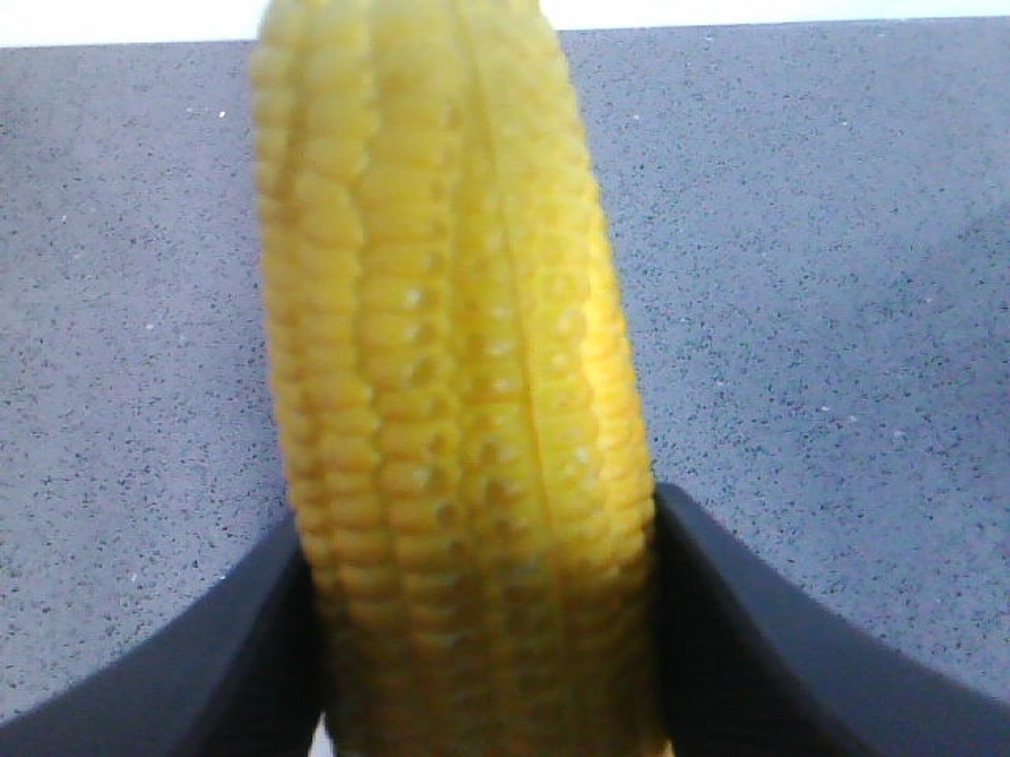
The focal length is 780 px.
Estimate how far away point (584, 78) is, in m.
0.476
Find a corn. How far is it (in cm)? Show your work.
Position in the image: (464, 448)
Edge pixels: (276, 405), (631, 352)
Size in pixels = √((631 − 276)² + (405 − 352)²) = 359 px
Physical size ≈ 4.4 cm
Distance from the camera = focal length × physical size / size in pixels = 780 × 4.4 / 359 = 9.6 cm
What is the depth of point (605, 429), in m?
0.093
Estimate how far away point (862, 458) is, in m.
0.394
